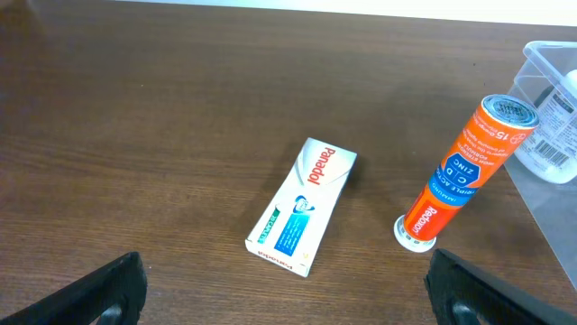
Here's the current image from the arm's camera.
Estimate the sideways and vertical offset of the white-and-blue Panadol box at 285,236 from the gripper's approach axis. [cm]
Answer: left: 0.2 / down: 7.1
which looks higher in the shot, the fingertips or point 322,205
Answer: Point 322,205.
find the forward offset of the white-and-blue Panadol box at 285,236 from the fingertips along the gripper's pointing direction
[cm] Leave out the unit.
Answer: 10.0
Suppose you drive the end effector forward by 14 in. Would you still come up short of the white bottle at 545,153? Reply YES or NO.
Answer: NO.
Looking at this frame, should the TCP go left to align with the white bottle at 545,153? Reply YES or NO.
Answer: NO.
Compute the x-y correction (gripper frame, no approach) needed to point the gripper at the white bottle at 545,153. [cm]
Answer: right: 22.8 / down: 3.3
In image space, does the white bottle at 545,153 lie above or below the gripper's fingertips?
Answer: Above.
